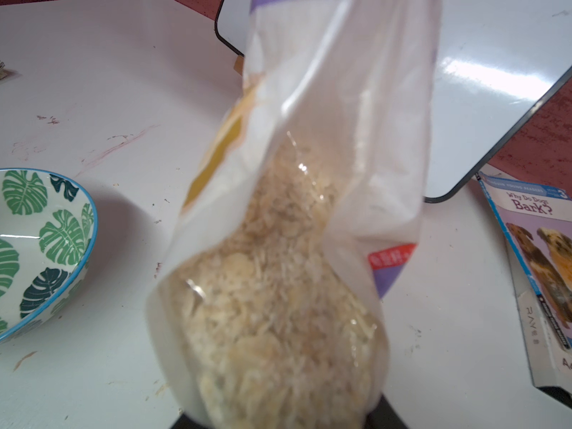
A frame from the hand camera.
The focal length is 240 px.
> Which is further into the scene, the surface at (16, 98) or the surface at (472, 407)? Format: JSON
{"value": "surface at (16, 98)"}
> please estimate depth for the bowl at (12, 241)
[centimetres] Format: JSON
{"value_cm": 18.2}
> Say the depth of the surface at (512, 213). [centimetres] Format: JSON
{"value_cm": 32.5}
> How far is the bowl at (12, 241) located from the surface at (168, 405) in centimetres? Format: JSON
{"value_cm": 16.5}
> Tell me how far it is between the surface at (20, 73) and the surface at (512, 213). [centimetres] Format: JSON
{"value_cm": 67.6}
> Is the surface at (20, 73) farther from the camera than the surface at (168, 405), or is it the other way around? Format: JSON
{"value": "surface at (20, 73)"}
